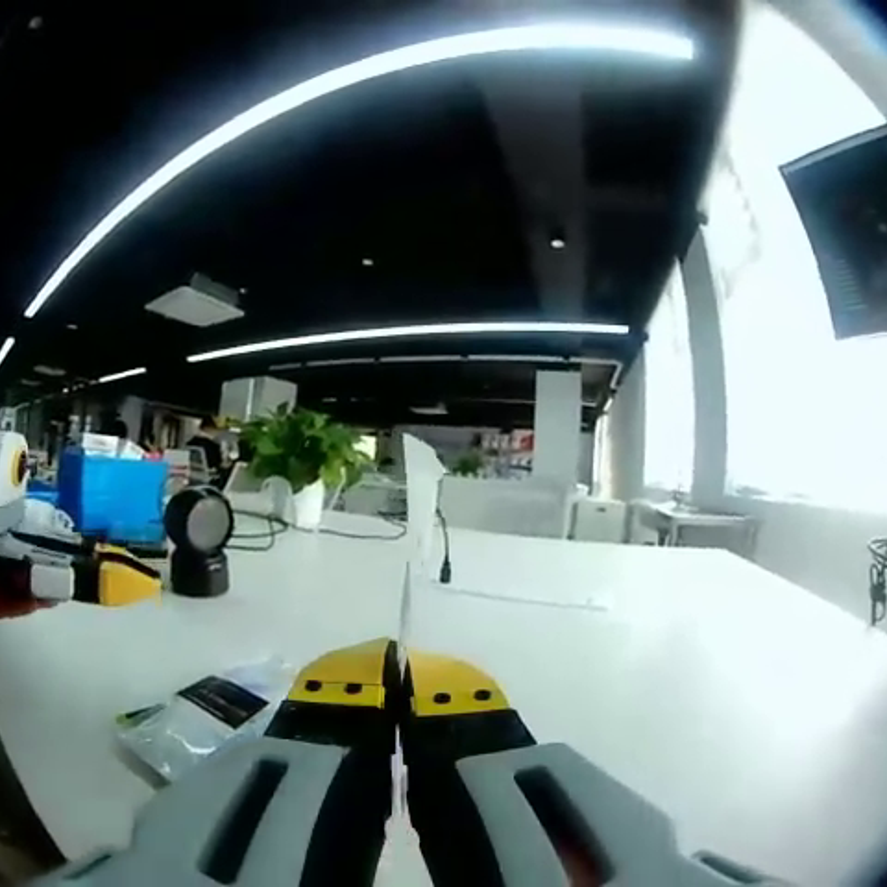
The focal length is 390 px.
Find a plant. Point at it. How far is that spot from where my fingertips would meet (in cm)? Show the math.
Where the fingertips would meet: at (446, 615), depth: about 12.8 cm
Plant: at (300, 444), depth: about 95.3 cm
Ahead = object depth - fingertip depth = 95.3 - 12.8 = 82.5 cm
Right of the fingertips: about -29.5 cm
Down from the fingertips: about -8.4 cm
Straight-line distance = sqrt(ahead^2 + right^2 + down^2) = sqrt(82.5^2 + (-29.5)^2 + (-8.4)^2) = 88.0 cm
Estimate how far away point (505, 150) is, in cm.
172.9
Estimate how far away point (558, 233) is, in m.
2.452
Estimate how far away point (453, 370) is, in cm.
511.9
